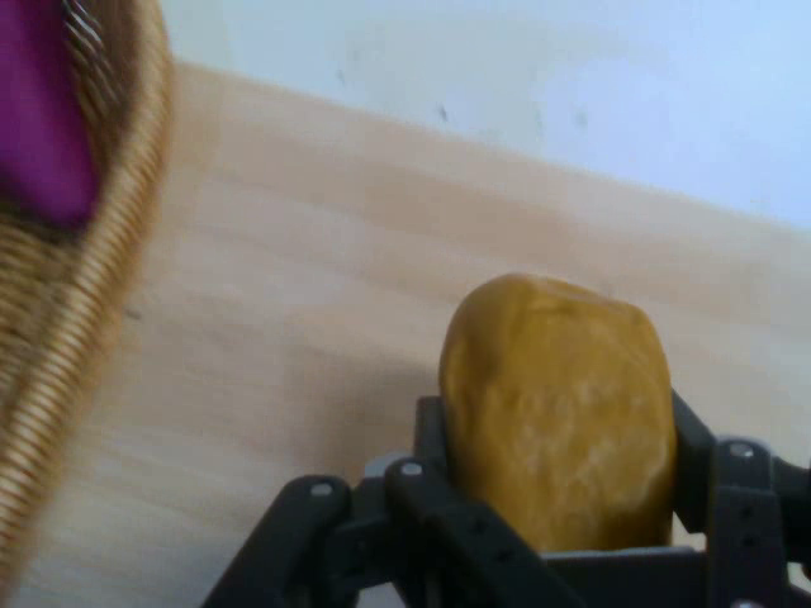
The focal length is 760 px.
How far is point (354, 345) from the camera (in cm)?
26.9
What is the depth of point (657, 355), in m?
0.16
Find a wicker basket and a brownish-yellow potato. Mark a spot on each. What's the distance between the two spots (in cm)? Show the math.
Wicker basket: at (110, 60), depth: about 27.3 cm
Brownish-yellow potato: at (555, 376), depth: about 15.3 cm
Difference in the image plane: about 16.8 cm
Depth difference = 27.3 - 15.3 = 12.0 cm
Total distance = sqrt(difference in the image plane^2 + depth difference^2) = sqrt(16.8^2 + 12.0^2) = 20.6 cm
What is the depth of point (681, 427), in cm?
15.6
